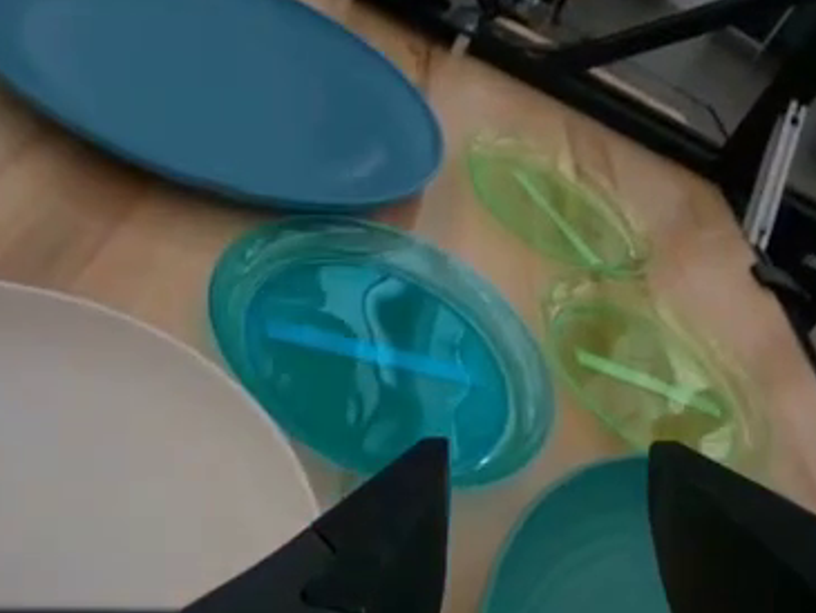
> With pixel columns counted from the left edge, is the blue plate at (166,54)'s column minus the centre column positive or negative? Answer in JSON.
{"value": "negative"}
> Right or left: which direction should I push the white plate at (27,461) to close its gap with the photo's centre line? Answer in JSON.
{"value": "right"}
